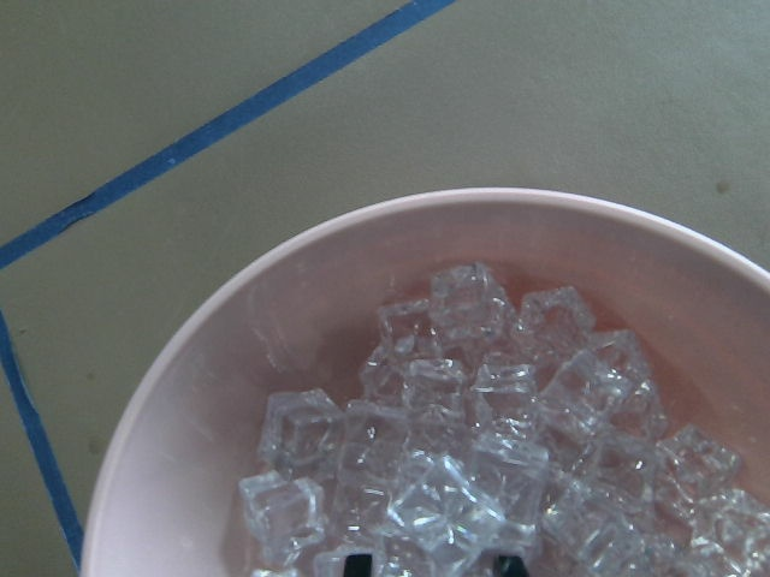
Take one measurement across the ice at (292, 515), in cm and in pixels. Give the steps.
True size ≈ 2.7 cm
Endpoints: (248, 525), (322, 509)
Size in the image = √((322 - 248)² + (525 - 509)²) = 76 px
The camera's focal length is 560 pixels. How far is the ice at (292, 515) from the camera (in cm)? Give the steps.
Distance = focal length · true size / size in the image = 560 · 2.7 / 76 = 19.9 cm
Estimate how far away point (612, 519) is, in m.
0.17
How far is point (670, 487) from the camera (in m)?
0.17
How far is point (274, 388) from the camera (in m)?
0.19
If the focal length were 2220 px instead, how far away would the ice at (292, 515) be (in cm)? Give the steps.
Distance = focal length · true size / size in the image = 2220 · 2.7 / 76 = 78.9 cm
